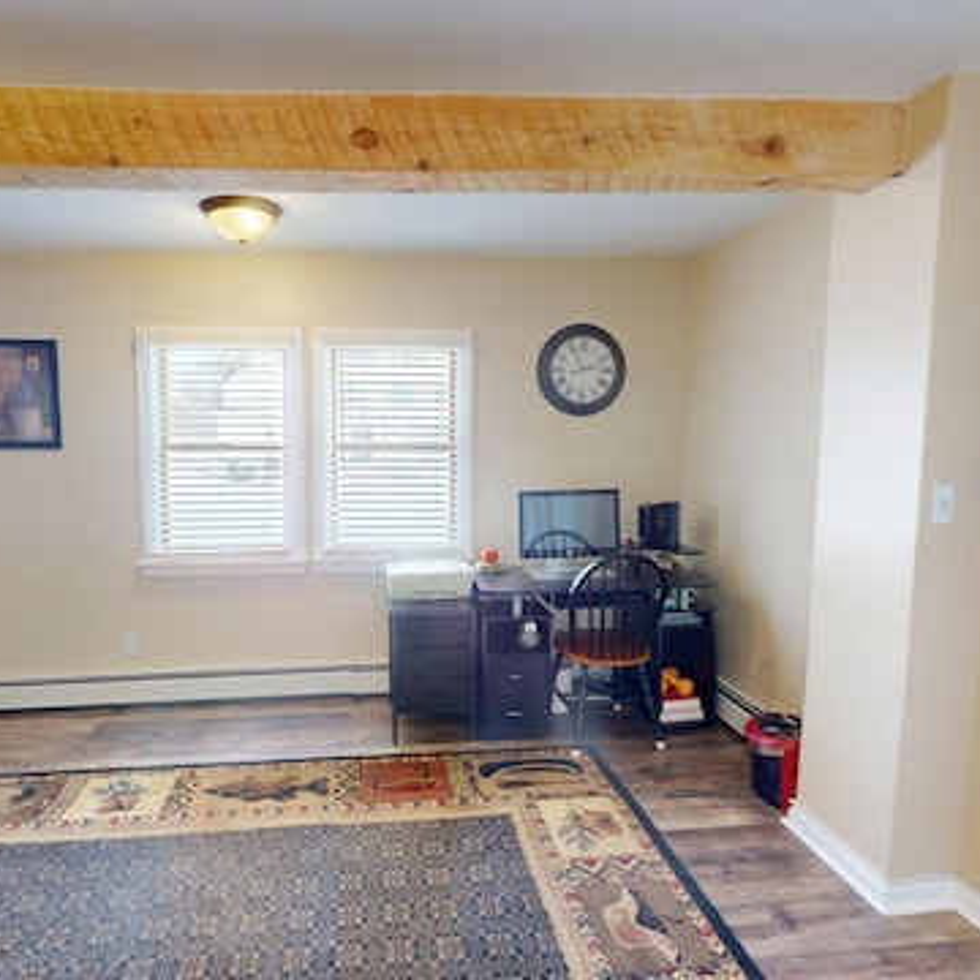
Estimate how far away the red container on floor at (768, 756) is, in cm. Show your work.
Edges: (777, 712), (777, 812)
Actual size ≈ 39.3 cm
Apparent size = 812 - 712 = 100 px
Focal length ≈ 670 px
Distance = focal length * actual size / apparent size = 670 * 39.3 / 100 = 263.3 cm
